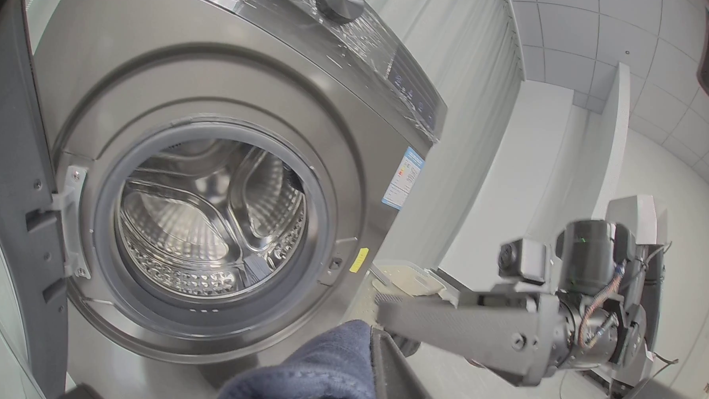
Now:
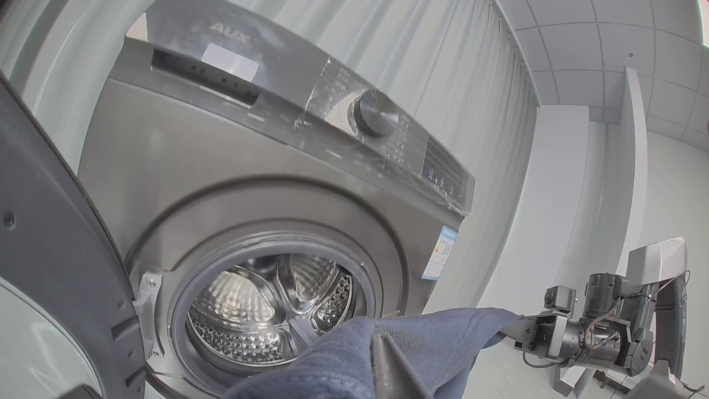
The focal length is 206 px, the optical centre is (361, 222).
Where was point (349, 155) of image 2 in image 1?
[306, 36]
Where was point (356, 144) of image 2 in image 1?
[313, 24]
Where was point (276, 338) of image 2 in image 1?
[229, 277]
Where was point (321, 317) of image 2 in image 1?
[278, 255]
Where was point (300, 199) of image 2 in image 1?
[244, 78]
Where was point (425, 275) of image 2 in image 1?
[385, 200]
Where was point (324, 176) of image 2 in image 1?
[273, 53]
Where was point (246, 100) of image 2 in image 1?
out of view
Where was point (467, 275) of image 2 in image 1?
[432, 233]
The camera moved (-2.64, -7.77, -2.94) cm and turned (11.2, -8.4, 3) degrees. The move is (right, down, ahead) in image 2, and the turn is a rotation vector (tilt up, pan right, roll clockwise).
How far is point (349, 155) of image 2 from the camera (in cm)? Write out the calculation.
Match in image 1: (306, 36)
Lens distortion: too large to triangulate
Depth ≈ 23.8 cm
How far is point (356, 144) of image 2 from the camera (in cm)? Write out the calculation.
Match in image 1: (313, 24)
Lens distortion: too large to triangulate
Depth ≈ 23.5 cm
